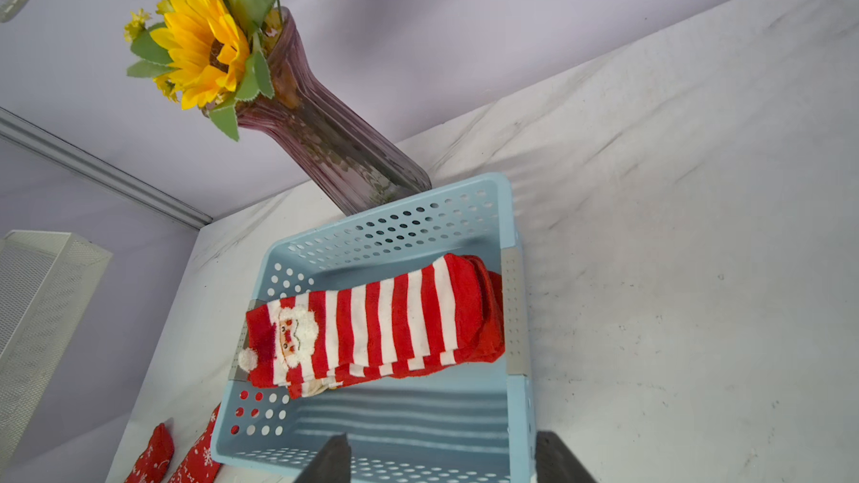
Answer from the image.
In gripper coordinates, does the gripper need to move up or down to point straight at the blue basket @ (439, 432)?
down
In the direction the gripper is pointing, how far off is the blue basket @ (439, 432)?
0.131 m
